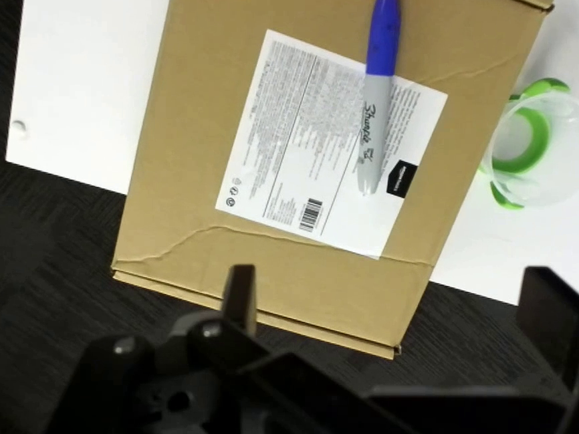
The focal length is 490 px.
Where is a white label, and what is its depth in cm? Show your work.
Pixel: (289, 188)
Edges: (300, 234), (357, 62)
Size in pixels = √((357 − 300)² + (234 − 62)²) = 181 px
True size ≈ 13.7 cm
Depth = focal length × true size ÷ size in pixels = 490 × 13.7 ÷ 181 = 37.1 cm
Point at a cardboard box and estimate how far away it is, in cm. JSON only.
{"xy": [339, 295], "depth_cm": 41.2}
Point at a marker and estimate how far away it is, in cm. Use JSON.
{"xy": [384, 31], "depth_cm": 32.7}
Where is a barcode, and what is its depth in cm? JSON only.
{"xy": [313, 205], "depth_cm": 38.7}
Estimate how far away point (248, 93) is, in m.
0.356
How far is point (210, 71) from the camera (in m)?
0.349
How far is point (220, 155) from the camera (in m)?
0.371
